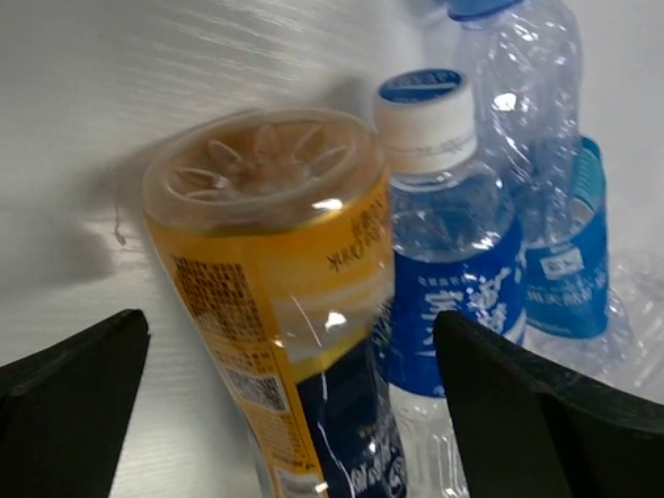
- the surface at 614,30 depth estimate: 9.8 inches
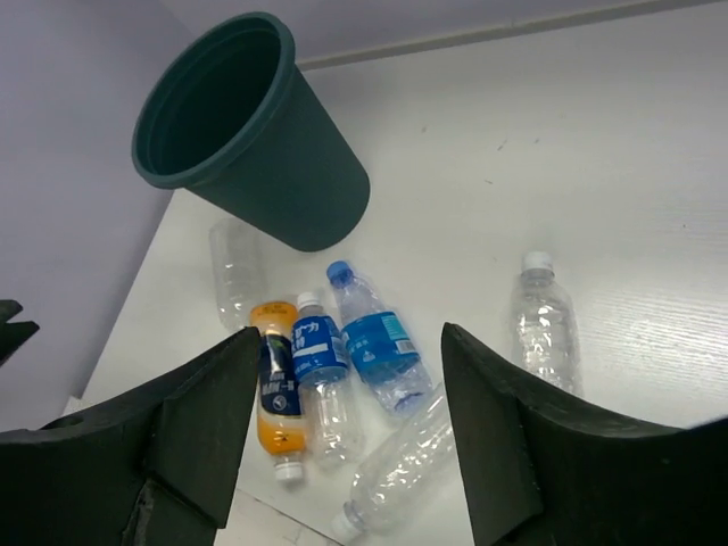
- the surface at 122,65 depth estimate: 31.4 inches
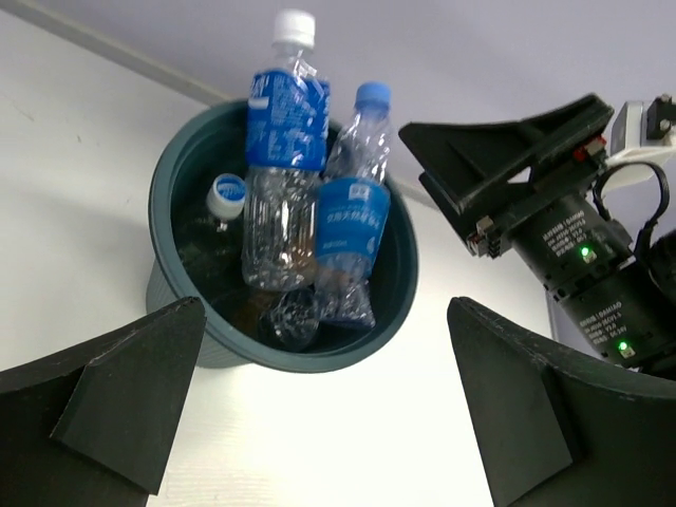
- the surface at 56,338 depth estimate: 16.5 inches
